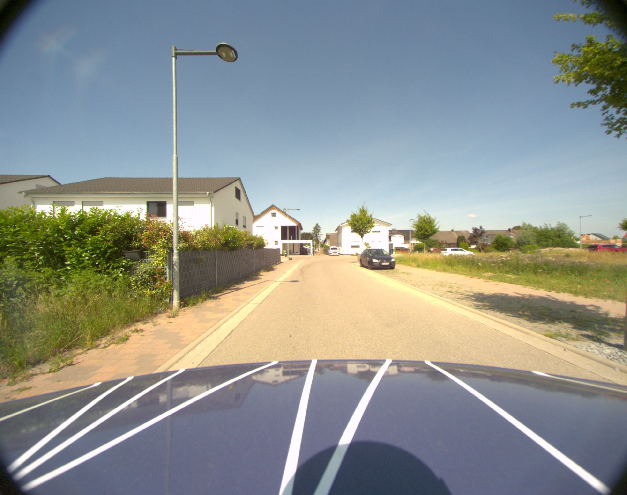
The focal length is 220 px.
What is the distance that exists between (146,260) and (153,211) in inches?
597

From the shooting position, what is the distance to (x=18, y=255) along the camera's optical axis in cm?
517

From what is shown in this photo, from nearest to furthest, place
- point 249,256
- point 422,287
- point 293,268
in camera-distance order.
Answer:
point 422,287
point 249,256
point 293,268

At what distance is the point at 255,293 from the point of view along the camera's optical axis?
817cm

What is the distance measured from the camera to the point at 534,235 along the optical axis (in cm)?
6765

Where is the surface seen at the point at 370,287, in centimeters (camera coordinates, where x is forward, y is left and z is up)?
(939, -240, -158)

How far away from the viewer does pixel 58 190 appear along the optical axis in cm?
1760

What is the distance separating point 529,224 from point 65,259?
4105 inches

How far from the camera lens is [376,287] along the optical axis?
30.1 ft

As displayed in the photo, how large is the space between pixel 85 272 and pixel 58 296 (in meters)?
1.15

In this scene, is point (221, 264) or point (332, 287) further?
point (332, 287)

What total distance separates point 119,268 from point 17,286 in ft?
5.01

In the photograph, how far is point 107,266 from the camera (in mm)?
5242

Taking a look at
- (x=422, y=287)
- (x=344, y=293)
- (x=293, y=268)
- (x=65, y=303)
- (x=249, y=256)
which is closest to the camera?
(x=65, y=303)

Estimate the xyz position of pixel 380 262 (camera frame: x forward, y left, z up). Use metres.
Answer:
(14.68, -4.42, -0.82)

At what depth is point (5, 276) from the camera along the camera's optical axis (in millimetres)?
4403

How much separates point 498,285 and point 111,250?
1272 centimetres

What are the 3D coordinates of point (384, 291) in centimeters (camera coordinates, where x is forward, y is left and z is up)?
(835, -262, -159)

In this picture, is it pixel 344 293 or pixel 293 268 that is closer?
pixel 344 293

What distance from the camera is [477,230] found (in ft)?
220

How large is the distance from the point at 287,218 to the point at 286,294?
35549 mm

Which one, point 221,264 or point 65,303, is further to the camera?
point 221,264

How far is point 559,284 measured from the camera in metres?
8.34
